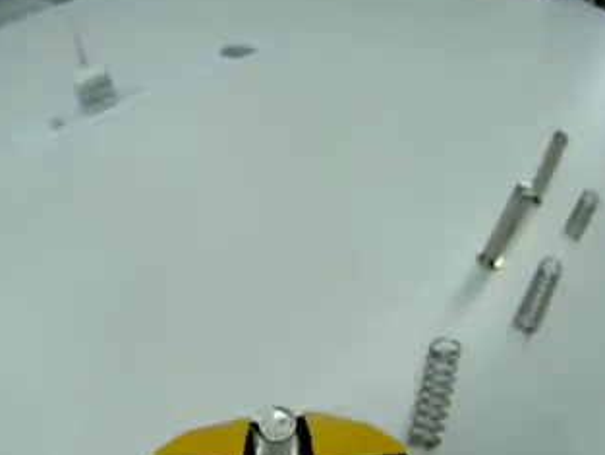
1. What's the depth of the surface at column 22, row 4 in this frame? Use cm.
About 135.8 cm.
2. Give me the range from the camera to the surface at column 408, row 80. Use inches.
About 15.6 in.
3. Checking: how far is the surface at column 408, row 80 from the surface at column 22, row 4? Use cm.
About 190.0 cm.
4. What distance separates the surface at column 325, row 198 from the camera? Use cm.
About 26.4 cm.
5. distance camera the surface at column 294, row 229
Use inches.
About 9.6 in.
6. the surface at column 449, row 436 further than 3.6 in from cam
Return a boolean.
True
